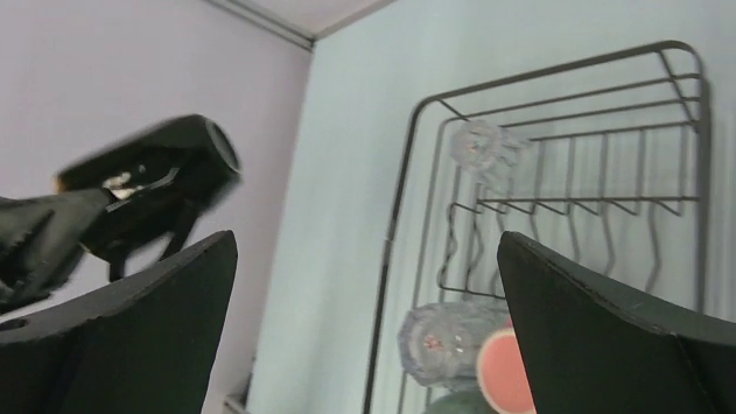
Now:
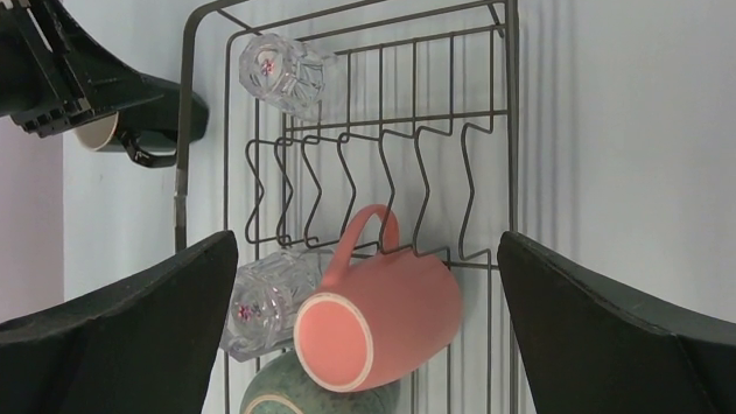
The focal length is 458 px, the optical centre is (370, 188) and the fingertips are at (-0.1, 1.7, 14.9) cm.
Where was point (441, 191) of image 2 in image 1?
[623, 263]
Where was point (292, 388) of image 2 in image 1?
out of view
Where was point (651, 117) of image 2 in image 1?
out of view
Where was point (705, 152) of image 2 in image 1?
out of view
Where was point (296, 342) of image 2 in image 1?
[479, 370]
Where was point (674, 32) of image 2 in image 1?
out of view
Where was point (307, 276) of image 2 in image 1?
[488, 323]
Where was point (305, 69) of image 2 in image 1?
[503, 150]
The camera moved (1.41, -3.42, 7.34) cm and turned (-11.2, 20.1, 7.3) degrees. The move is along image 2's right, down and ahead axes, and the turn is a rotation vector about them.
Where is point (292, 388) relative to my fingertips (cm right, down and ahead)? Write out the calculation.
Match in image 1: out of view, so can't triangulate
Depth ≈ 30.5 cm
Right of the camera ≈ -5.3 cm
Down from the camera ≈ 13.5 cm
Offset = (right, down, depth) - fingertips = (-5.3, 13.5, 30.5) - (-0.1, 1.7, 14.9) = (-5.2, 11.8, 15.6) cm
Would the fingertips close on that exact spot? no
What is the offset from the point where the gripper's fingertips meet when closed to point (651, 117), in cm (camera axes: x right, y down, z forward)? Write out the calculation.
Match in image 1: out of view, so can't triangulate
Depth ≈ 28.1 cm
Right of the camera ≈ 17.5 cm
Down from the camera ≈ -4.4 cm
Offset = (right, down, depth) - fingertips = (17.5, -4.4, 28.1) - (-0.1, 1.7, 14.9) = (17.6, -6.1, 13.2) cm
Would the fingertips close on that exact spot? no
